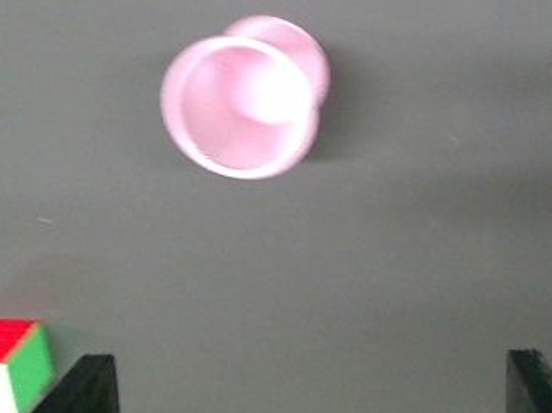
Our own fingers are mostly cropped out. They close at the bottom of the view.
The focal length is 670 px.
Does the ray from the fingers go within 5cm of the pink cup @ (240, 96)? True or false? False
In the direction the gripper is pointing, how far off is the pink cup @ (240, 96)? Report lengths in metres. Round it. 0.34m more.
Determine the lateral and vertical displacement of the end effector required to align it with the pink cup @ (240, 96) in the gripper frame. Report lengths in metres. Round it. Go 0.08m left and 0.07m up.
